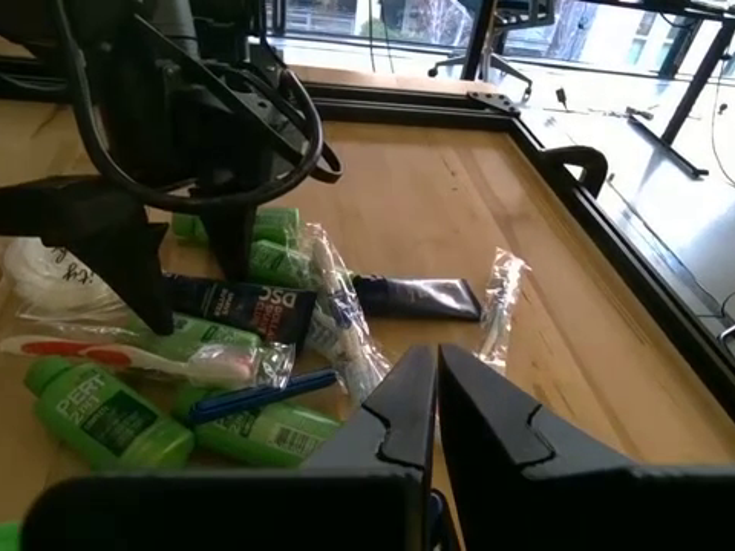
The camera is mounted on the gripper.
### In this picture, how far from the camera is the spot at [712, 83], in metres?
3.751m

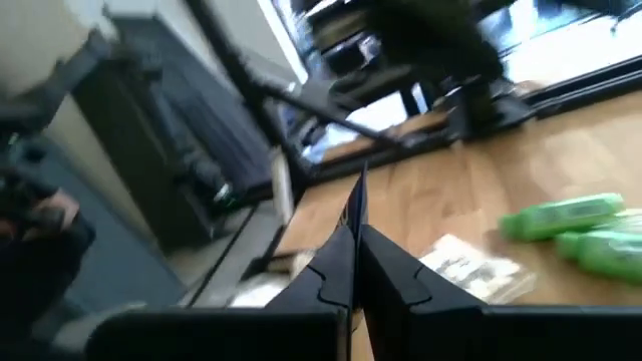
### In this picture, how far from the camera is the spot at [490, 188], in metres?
0.418m

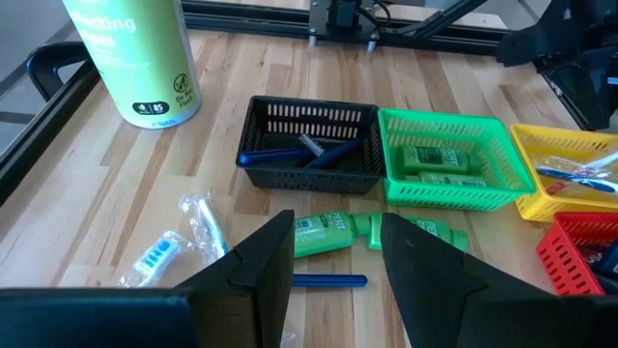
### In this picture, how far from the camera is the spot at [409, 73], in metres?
0.532m

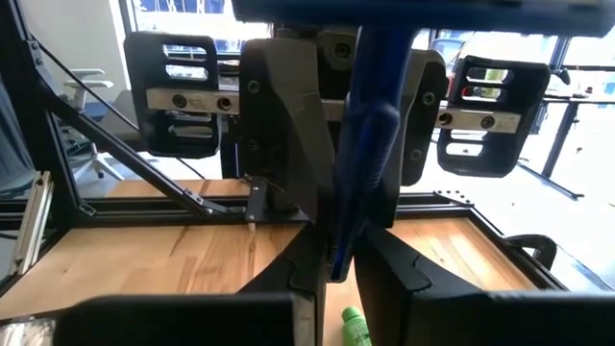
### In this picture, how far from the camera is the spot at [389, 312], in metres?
0.069m

